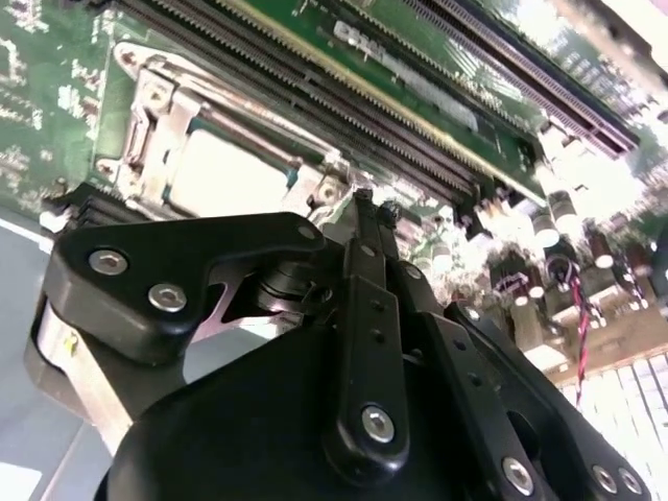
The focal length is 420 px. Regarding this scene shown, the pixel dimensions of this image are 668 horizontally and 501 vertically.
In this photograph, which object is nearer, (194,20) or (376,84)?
(376,84)

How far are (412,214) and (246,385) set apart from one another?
116 mm

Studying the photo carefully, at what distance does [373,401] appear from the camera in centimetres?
6.6

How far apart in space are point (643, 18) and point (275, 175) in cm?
12.1

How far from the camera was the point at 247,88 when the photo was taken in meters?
0.14

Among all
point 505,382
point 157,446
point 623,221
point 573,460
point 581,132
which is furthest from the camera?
point 623,221

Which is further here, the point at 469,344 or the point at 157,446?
the point at 469,344

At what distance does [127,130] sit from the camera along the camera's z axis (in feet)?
0.50

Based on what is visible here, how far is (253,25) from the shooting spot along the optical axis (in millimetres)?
122

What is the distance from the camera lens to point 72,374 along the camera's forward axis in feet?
0.24

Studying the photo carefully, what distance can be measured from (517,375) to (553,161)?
0.260 ft

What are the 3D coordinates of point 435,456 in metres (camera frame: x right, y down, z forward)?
(0.018, 0.035, 0.070)

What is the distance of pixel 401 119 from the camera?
0.452 feet

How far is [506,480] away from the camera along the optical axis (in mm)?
62

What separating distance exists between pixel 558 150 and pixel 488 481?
0.376ft

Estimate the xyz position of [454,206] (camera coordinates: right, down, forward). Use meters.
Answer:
(0.046, -0.016, 0.155)

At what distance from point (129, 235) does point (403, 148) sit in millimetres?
94

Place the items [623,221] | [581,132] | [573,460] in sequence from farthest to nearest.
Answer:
1. [623,221]
2. [581,132]
3. [573,460]

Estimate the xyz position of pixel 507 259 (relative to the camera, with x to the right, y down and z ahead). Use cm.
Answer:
(7.5, 0.5, 17.7)

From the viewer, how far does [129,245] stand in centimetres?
7.9

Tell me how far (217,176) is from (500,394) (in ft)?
0.40

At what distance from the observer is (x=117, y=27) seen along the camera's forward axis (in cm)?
13.0

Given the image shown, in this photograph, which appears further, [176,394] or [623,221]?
[623,221]
